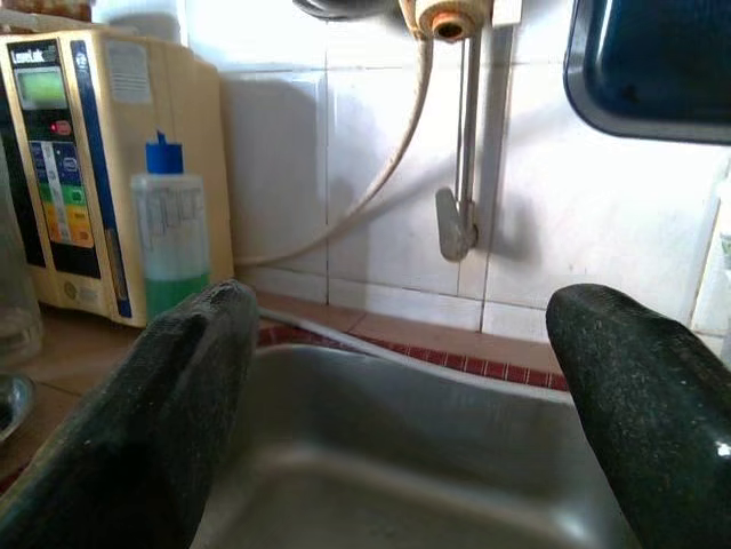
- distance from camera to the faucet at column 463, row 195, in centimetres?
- roughly 44.2 centimetres
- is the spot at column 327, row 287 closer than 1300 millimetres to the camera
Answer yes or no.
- yes
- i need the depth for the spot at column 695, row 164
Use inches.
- roughly 15.6 inches
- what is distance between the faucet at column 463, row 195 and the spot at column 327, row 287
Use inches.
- roughly 8.3 inches
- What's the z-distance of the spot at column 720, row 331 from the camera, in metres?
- roughly 0.424 metres
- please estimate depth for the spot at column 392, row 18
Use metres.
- roughly 0.459 metres
